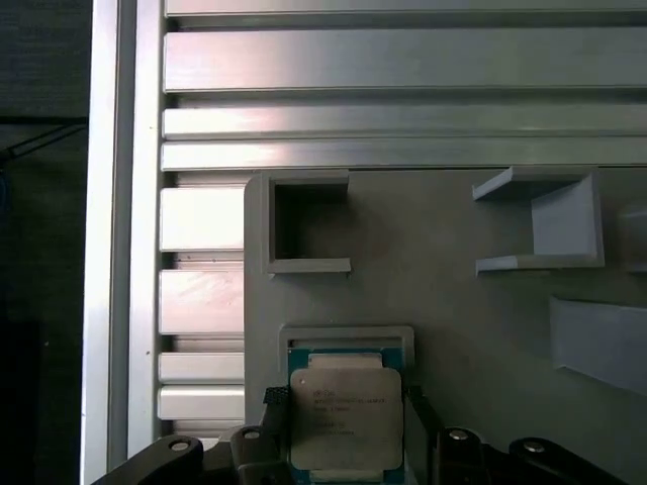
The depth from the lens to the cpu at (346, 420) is 0.151 m.
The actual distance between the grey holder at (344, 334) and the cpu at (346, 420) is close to 0.035 m.
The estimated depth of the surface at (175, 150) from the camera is 0.198 m.
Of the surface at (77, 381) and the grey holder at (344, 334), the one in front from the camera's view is the grey holder at (344, 334).
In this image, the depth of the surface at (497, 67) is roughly 0.198 m.
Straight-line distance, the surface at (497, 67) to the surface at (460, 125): 0.036 m.
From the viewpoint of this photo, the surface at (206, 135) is 0.199 m away.
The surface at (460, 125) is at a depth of 0.197 m.
